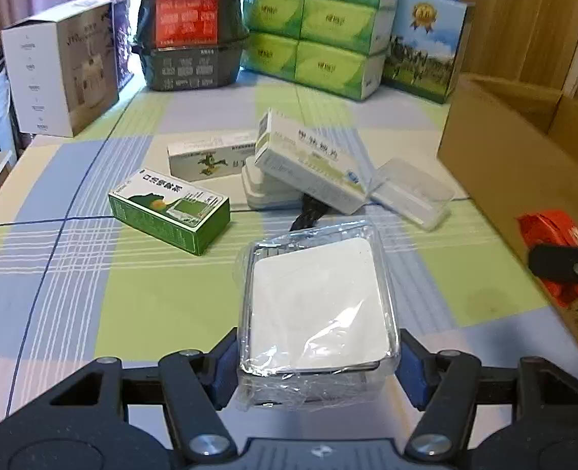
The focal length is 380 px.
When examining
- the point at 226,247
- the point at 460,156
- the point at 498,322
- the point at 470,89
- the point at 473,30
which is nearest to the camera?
the point at 498,322

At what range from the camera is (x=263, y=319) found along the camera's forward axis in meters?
0.146

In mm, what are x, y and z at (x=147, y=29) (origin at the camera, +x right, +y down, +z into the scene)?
(-236, -334, 525)

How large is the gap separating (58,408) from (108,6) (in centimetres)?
59.9

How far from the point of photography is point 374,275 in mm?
148

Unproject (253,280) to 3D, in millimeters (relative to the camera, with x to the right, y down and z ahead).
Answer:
(-15, 19, 160)

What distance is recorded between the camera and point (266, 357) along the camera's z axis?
5.33 inches

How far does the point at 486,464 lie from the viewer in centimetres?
4.8

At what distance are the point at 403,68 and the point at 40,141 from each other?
2.099 ft

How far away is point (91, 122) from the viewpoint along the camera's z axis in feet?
1.711

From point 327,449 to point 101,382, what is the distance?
0.058 meters

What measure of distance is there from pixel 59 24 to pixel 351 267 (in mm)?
492

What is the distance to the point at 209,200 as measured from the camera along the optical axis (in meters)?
0.352

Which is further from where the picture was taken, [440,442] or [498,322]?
[498,322]

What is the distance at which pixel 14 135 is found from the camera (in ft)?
4.125

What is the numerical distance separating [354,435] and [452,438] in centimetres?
18.8

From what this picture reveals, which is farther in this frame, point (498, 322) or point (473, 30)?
point (473, 30)

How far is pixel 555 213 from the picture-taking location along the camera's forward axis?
0.594 feet

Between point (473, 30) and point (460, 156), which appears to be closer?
point (460, 156)

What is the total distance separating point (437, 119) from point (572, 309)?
1.378 ft

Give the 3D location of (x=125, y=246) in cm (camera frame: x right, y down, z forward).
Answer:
(-15.8, 1.0, 34.3)

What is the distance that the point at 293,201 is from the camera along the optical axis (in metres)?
0.394

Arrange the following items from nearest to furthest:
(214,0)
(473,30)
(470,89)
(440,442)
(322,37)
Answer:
(440,442), (470,89), (214,0), (322,37), (473,30)
